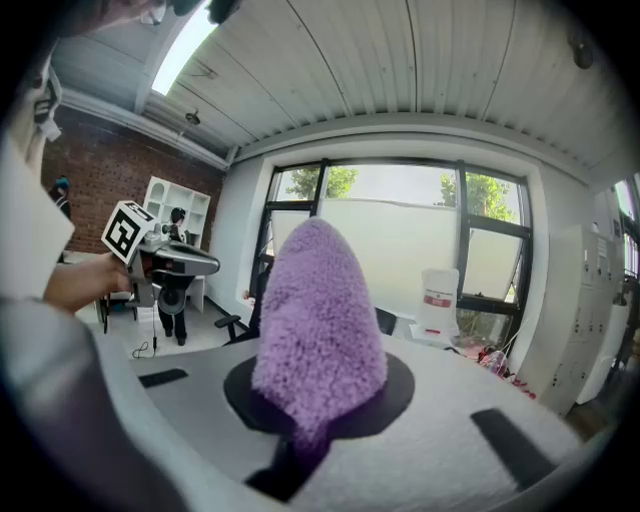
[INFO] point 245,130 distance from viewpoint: 1.8 m
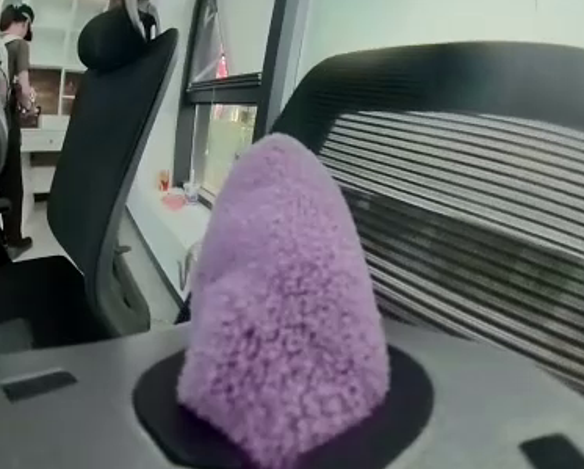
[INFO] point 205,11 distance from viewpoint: 1.1 m
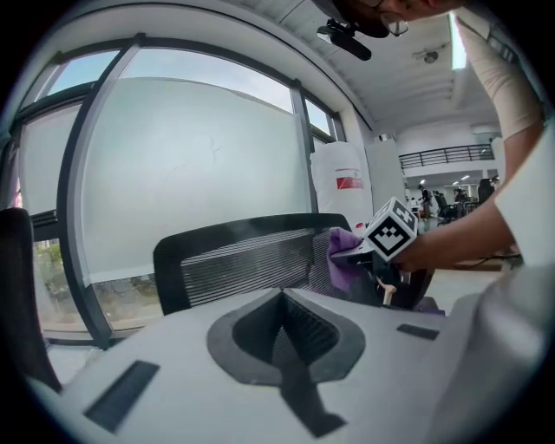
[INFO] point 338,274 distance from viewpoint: 0.3 m
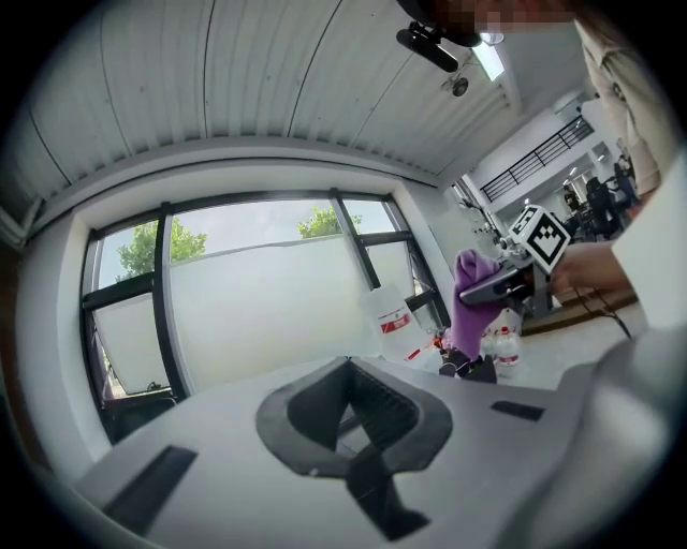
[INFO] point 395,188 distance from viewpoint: 2.1 m
